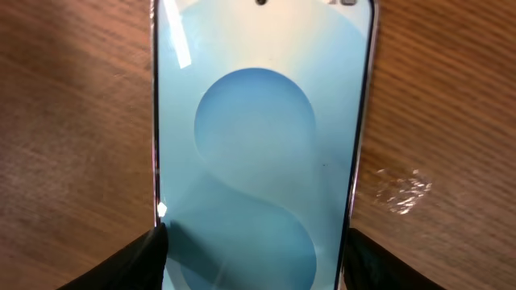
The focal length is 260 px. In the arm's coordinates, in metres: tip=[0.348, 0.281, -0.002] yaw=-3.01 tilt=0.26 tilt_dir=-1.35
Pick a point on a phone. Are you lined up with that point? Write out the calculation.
Phone: at (262, 60)
Spot straight below the gripper: (255, 235)
Offset right in the image ≈ 0.002 m
Offset up in the image ≈ 0.063 m
Image right, in the arm's axes = (cos(yaw), sin(yaw)) = (cos(-3.01), sin(-3.01)) = (-0.991, -0.131)
Image up, in the arm's axes = (-sin(yaw), cos(yaw)) = (0.131, -0.991)
Move = offset right · image right + offset up · image up = 0.002 · (-0.991, -0.131) + 0.063 · (0.131, -0.991) = (0.006, -0.063) m
New position = tip + move = (0.348, 0.281) + (0.006, -0.063) = (0.354, 0.218) m
Distance to move = √(0.006² + (-0.063)²) = 0.063 m
Lined up (within 0.02 m)? 0.063 ≥ 0.02, so no
